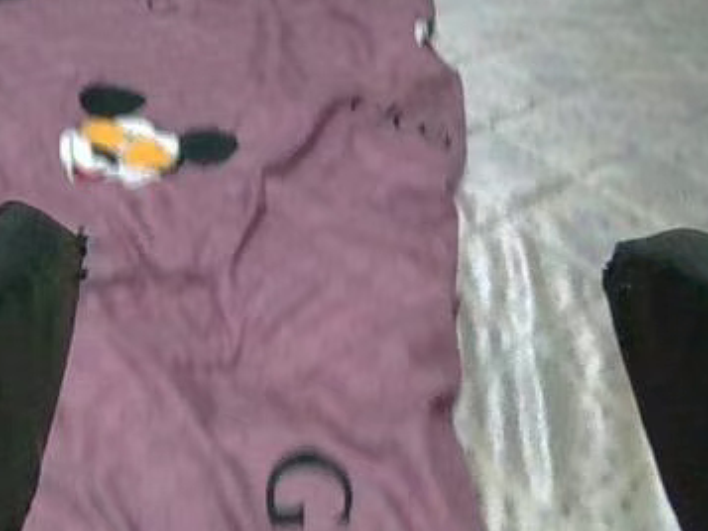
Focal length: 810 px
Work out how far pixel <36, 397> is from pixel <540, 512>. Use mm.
Roughly 411 mm
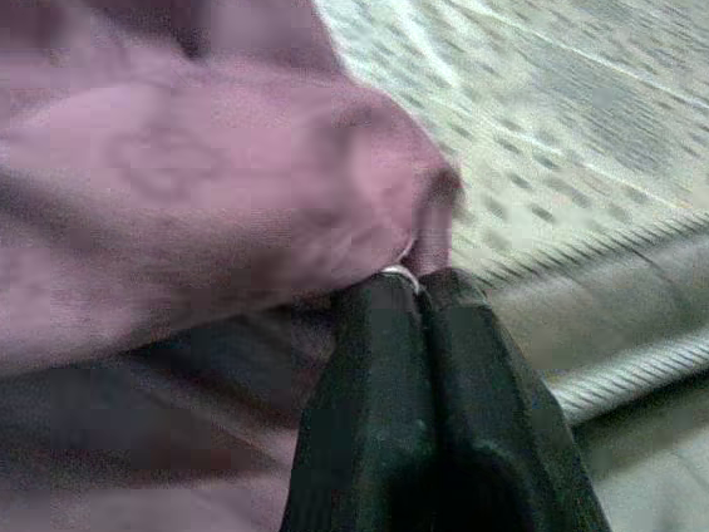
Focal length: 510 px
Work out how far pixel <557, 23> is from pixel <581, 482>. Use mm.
Roughly 318 mm
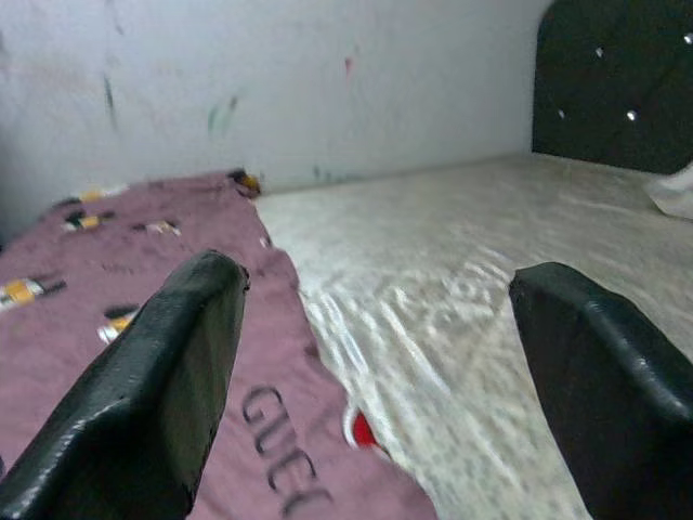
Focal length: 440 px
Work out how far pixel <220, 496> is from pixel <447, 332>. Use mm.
Roughly 352 mm
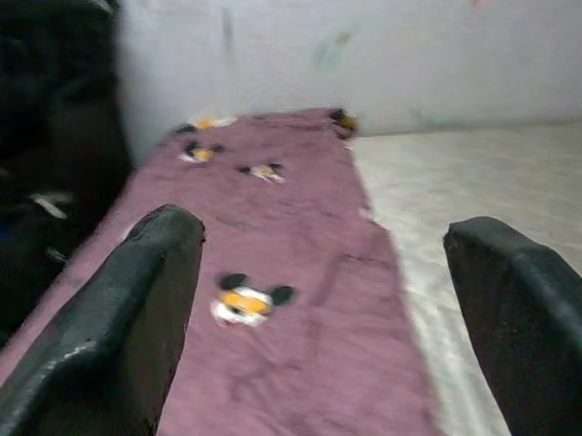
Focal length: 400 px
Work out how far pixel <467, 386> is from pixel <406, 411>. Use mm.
Roughly 112 mm
